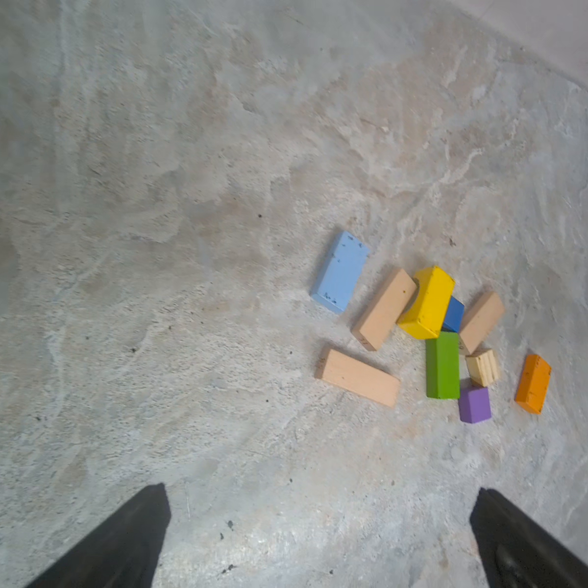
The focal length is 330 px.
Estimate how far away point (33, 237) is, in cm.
20.0
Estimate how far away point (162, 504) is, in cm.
8.6
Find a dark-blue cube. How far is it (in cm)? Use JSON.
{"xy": [456, 309], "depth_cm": 33.2}
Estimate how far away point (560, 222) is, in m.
0.461
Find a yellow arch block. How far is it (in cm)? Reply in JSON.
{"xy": [421, 321], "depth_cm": 29.2}
